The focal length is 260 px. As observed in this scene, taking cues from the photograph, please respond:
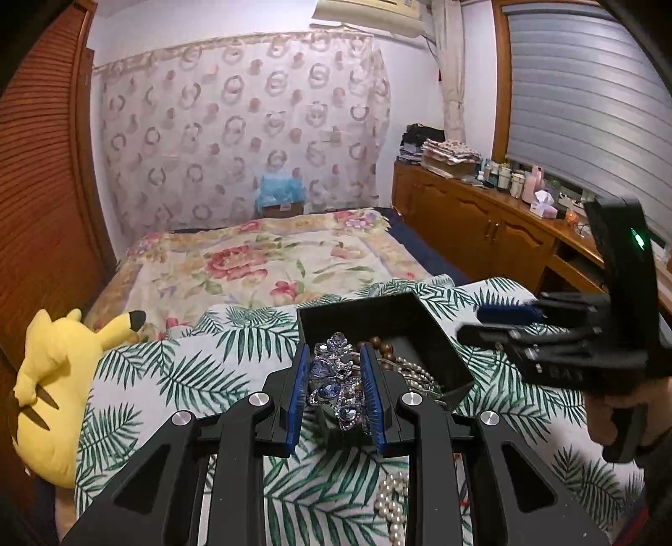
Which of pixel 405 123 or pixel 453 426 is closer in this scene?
pixel 453 426

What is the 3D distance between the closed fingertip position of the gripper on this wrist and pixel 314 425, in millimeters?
118

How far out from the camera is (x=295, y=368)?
0.099 m

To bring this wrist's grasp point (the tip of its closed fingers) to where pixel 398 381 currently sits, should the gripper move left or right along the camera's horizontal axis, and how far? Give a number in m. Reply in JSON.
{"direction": "right", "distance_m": 0.024}

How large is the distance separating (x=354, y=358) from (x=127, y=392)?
0.876 feet

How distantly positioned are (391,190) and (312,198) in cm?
72.4

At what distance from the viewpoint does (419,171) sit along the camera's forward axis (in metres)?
1.754

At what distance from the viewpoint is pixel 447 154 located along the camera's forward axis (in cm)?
142.0

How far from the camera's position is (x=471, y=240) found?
141.5 cm

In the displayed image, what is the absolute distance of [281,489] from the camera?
0.155 m

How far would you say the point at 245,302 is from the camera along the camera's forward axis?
783mm

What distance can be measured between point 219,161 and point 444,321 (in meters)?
1.883

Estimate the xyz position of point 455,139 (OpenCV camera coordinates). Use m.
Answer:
(0.943, -1.156, 1.637)

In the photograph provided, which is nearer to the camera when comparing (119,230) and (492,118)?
(492,118)

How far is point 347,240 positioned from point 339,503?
3.568ft

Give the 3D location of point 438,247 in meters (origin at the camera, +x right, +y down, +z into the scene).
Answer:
(0.736, -0.279, 1.741)

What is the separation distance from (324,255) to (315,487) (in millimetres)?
932

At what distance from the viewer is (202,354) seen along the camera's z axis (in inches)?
10.30

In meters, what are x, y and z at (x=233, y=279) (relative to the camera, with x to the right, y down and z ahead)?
(-0.373, -0.024, 0.892)

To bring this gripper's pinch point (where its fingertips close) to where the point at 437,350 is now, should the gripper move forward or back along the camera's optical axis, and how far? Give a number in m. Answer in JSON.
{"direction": "forward", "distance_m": 0.104}

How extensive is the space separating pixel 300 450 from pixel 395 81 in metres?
2.360

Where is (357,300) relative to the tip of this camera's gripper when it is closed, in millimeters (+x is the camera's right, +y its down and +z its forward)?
(22, -20, 130)

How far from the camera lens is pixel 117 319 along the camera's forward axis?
0.462m

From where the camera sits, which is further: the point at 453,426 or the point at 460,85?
the point at 460,85

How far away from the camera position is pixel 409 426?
69 millimetres

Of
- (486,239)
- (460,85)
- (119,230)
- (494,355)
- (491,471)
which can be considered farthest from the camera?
(119,230)

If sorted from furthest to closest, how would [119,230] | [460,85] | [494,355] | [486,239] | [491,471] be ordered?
[119,230], [460,85], [486,239], [494,355], [491,471]
